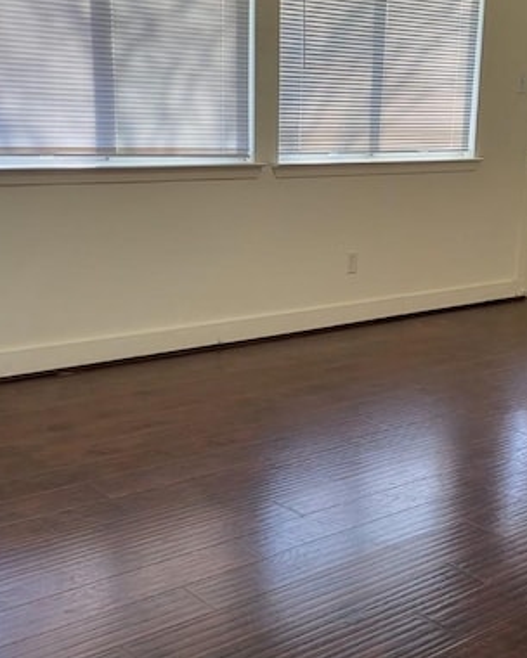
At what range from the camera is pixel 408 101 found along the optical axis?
5.72m

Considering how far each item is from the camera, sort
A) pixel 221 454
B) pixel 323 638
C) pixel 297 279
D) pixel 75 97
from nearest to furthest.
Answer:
pixel 323 638 < pixel 221 454 < pixel 75 97 < pixel 297 279

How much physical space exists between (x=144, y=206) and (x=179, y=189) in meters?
0.21

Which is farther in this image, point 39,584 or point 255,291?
point 255,291

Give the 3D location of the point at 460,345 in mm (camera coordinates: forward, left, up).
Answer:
(5361, -1114, -93)

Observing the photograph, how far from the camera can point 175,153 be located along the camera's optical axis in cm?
488

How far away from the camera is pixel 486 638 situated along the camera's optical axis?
244 centimetres

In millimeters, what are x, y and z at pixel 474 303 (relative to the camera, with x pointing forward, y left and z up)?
(6333, -1406, 167)

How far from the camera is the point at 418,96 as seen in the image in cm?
576

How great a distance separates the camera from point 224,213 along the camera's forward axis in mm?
5073

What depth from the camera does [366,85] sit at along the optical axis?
5.51 meters

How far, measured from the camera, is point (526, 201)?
21.3 ft

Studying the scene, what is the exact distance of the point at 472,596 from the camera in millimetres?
2651

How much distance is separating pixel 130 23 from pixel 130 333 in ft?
4.80

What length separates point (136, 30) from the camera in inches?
183

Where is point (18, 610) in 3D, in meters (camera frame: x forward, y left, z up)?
(2.61, 0.66, -0.76)

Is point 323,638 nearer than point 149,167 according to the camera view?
Yes

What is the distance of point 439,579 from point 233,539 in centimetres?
67

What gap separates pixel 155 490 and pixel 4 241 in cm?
163

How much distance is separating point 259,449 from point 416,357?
161 cm

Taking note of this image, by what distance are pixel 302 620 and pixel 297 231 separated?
3125 mm

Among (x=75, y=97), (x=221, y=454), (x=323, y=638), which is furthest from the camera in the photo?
(x=75, y=97)

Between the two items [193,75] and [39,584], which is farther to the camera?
[193,75]
